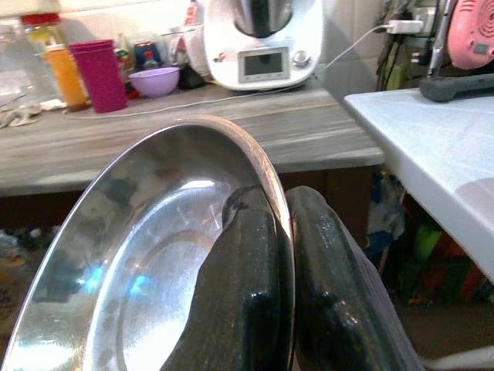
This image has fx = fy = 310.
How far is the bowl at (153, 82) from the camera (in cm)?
84.0
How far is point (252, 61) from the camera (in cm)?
73.6
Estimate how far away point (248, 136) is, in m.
0.111
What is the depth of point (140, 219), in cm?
19.0
